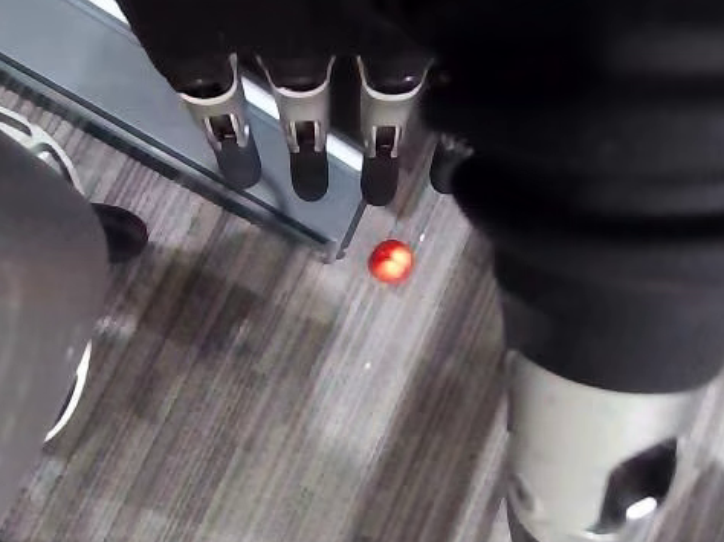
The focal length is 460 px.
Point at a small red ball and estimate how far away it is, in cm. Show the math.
Pixel: (390, 260)
Edges: (368, 261), (413, 261)
Apparent size = 413 - 368 = 45 px
True size: about 5.9 cm
Distance = focal length * true size / apparent size = 460 * 5.9 / 45 = 60.3 cm
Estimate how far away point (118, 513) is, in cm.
56.4
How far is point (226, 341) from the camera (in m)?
0.596
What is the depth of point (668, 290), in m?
0.065
